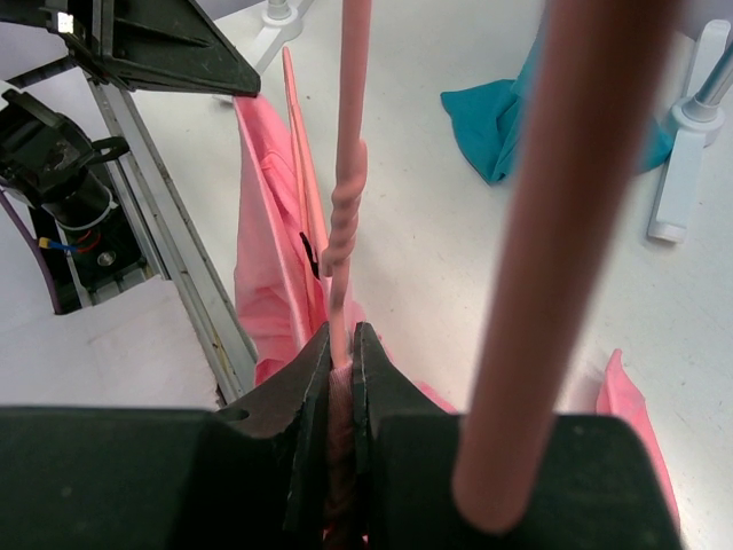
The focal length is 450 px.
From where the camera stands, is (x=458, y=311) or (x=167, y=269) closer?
(x=458, y=311)

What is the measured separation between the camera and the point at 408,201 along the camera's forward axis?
509 millimetres

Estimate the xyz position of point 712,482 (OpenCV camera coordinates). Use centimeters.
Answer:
(27.5, 16.0, 35.3)

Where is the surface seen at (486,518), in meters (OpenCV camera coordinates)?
(0.008, 0.016, 0.030)

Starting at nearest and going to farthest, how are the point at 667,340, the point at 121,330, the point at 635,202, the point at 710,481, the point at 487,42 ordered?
1. the point at 710,481
2. the point at 667,340
3. the point at 121,330
4. the point at 635,202
5. the point at 487,42

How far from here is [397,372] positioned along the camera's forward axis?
0.10m

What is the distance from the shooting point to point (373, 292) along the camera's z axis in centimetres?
45.6

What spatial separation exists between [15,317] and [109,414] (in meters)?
0.57

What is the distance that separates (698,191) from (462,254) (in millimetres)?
274

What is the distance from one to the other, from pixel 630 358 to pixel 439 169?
28.3 cm

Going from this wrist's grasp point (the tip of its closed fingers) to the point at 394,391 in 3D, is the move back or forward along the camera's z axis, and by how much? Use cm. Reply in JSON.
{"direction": "back", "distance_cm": 6.1}

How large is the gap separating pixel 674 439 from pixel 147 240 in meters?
0.56

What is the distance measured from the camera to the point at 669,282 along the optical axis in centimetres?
43.9

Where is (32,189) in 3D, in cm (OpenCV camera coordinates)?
(-31.4, -8.7, 41.6)

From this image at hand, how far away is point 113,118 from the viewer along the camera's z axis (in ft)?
2.03

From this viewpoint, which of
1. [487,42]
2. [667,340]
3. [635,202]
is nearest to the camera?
[667,340]

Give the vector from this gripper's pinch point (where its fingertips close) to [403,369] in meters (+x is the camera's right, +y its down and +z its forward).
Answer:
(0.040, 0.065, 0.267)

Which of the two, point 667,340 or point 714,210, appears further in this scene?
point 714,210

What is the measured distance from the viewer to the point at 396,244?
1.584ft

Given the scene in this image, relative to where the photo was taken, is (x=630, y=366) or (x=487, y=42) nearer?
(x=630, y=366)

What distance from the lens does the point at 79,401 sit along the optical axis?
422mm

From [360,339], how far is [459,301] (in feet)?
1.10

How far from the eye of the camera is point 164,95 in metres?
0.63

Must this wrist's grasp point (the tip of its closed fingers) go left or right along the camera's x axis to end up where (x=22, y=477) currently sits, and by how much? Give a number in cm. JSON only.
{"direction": "left", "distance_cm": 1.8}

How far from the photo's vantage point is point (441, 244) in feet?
1.57

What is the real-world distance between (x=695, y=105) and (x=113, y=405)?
0.69m

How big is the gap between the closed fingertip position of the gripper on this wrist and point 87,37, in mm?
216
